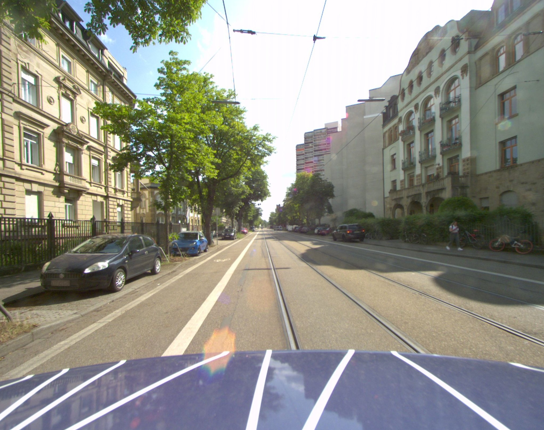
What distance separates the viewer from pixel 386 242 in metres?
20.6

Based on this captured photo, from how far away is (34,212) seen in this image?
15702 millimetres

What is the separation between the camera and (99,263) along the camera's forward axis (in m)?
5.99

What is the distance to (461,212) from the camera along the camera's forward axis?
15872 mm

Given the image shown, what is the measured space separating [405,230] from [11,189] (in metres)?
26.4

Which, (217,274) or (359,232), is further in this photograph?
(359,232)

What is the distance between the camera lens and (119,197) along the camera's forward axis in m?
24.2

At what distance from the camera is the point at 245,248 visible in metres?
18.6

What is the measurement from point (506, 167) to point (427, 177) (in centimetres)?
781

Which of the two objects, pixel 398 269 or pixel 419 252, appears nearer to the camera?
pixel 398 269

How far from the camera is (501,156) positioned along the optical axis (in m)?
18.2

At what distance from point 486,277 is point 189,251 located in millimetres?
12729

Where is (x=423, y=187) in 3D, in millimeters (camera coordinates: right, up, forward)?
(14485, 2524, 23510)

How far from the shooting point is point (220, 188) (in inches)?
786

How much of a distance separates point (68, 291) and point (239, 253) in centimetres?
1041

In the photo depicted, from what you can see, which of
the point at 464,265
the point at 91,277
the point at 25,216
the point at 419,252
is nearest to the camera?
the point at 91,277

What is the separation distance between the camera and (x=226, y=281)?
302 inches

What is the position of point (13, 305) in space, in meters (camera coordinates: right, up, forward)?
(-5.87, -2.05, 5.37)

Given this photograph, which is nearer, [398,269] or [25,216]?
[398,269]

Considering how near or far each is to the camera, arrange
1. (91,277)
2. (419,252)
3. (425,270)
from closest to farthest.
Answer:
(91,277), (425,270), (419,252)

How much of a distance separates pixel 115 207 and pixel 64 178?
6.37m

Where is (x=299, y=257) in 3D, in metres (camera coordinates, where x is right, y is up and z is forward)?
(1.45, -2.24, 12.73)

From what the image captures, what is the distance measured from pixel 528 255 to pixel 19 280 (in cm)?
1930
